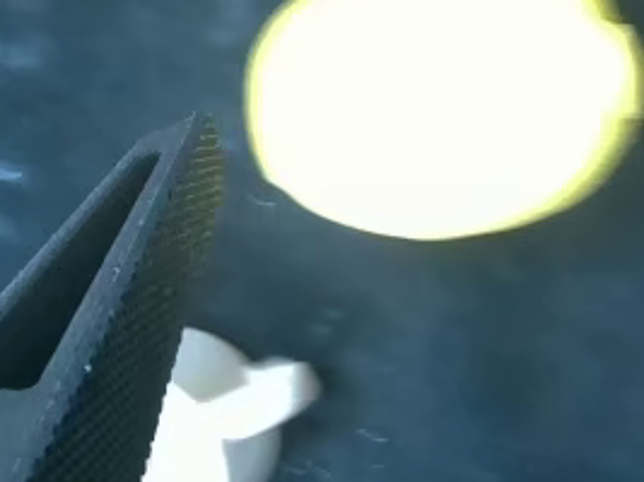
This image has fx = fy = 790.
What's the range from the camera to the smooth lemon at column 447, row 90?
14.4 centimeters.

What's the range from the camera to the spot at column 637, row 206?
18.4 centimeters.

What's the range from the camera to the spot at column 319, row 97?
15.8 centimeters.

What's the range from the camera to the spot at column 242, row 256?
22.2 centimeters.

What's the range from the camera to the spot at column 68, row 442?
8.2 centimeters.

What's the range from the camera to the spot at column 290, row 39?
16.0 centimeters.

Please verify whether the lens is less than 7 centimeters from the spot at column 481, row 124. Reply YES or NO.
NO.

